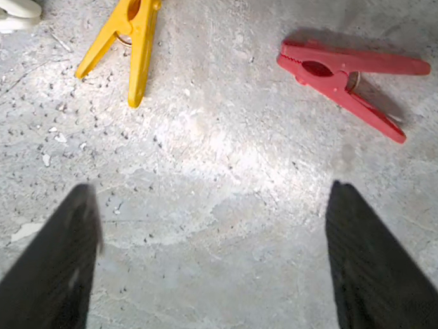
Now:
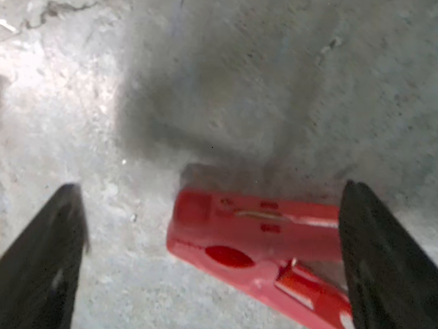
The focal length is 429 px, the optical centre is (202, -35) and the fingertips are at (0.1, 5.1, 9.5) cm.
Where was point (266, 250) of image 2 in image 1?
[340, 65]
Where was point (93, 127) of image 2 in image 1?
out of view
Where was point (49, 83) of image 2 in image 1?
out of view
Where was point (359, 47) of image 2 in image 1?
out of view
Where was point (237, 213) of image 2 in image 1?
[321, 48]
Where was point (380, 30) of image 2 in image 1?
out of view
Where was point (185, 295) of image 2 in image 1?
[281, 117]
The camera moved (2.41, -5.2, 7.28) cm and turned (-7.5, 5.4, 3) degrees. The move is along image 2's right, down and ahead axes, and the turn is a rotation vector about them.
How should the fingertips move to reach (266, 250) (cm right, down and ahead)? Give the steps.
Same point in image 1: (340, 65)
Lens distortion: small
Corrected for the turn = (340, 65) rotated by (7.5, -5.4, -3) degrees = (298, 0)
Disparity in y = 0 - 250 = -250 px
Pixels from centre = 0 - (-35) = 35 px
Depth = (focal length * move down - pixels from centre * move ahead) / disparity = (429 * (-5.2) - 35 * 7.28) / (-250) = (-2230.8 - 254.8) / (-250) = -2485.6 / (-250) = 9.9 cm
Right of the camera: about 1.5 cm
Down from the camera: about 6.2 cm
From the fingertips = (right, down, depth) - fingertips = (1.5, 6.2, 9.9) - (0.1, 5.1, 9.5) = (1.4, 1.1, 0.4) cm
Would the fingertips close on that exact spot? maybe
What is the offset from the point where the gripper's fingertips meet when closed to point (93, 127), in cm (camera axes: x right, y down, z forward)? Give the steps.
Same point in image 1: out of view, so can't triangulate
Depth: about 11.4 cm
Right of the camera: about -2.9 cm
Down from the camera: about 4.0 cm
From the fingertips = (right, down, depth) - fingertips = (-2.9, 4.0, 11.4) - (0.1, 5.1, 9.5) = (-3.0, -1.1, 1.9) cm
Would the fingertips close on that exact spot? no
